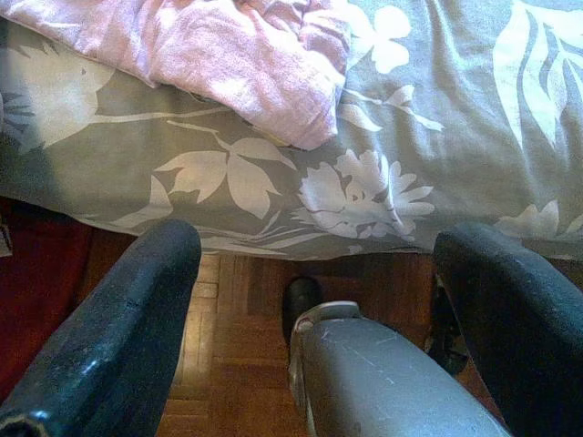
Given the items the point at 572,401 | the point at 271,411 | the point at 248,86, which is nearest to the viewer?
the point at 572,401

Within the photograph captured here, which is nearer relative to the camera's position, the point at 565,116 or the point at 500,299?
the point at 500,299

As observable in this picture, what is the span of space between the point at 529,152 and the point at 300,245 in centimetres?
17.8

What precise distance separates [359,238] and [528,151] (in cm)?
12.5

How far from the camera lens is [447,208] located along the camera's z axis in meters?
0.243

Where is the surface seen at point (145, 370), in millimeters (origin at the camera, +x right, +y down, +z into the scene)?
(-26, 28, 65)

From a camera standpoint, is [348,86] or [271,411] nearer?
[348,86]

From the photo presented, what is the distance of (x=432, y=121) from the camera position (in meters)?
0.218

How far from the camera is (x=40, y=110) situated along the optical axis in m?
0.203

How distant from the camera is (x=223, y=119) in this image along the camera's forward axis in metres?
0.206

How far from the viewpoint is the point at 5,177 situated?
214mm

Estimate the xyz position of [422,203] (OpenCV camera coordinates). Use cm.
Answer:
(8.8, -1.0, 24.2)

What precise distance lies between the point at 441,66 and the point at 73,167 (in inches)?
9.17

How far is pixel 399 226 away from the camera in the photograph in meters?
0.256

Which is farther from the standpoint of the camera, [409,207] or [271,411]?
[271,411]

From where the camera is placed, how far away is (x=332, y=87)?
185mm

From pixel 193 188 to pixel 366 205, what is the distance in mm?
114

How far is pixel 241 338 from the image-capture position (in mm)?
631

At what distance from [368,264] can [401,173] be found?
1.415 ft

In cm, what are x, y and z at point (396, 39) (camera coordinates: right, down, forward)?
(6.2, -10.5, 21.2)

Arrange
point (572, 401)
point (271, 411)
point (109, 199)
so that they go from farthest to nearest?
point (271, 411) > point (109, 199) > point (572, 401)

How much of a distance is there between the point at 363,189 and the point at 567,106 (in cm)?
13.5

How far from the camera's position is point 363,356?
0.215 metres
